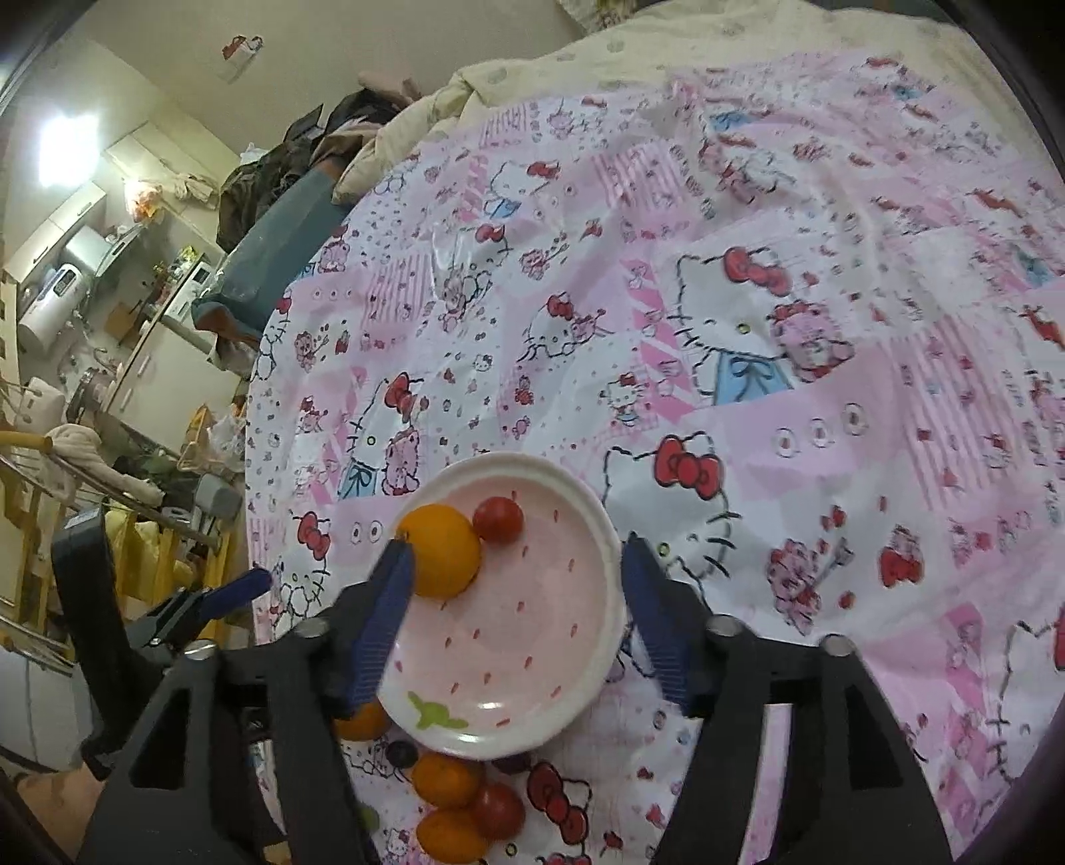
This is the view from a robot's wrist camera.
Prompt: For a two-finger grasp, how wide is the small red tomato at (497,518), in centimetres?
Response: 3.3 centimeters.

Prompt: Range to the pink patterned cloth, in centimetres?
Response: 22.6 centimeters.

Prompt: How far off is the small red tomato at (497,518) from the dark round fruit at (401,752), in centimetres?
Response: 18.9 centimeters.

